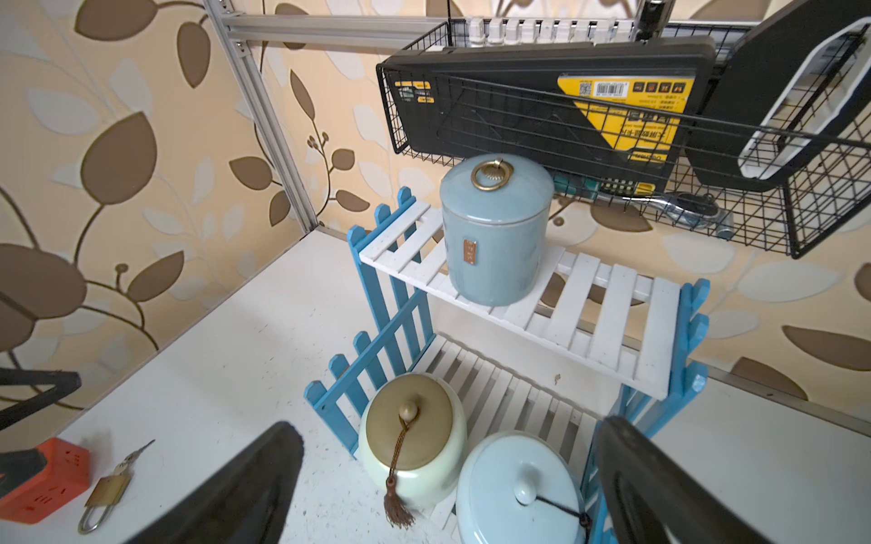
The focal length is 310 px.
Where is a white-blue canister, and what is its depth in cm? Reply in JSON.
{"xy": [497, 189], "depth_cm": 19.9}
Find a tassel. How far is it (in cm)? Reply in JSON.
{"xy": [400, 518], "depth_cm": 33.2}
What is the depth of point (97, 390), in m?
0.561
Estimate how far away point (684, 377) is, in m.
0.199
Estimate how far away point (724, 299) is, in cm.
43.7
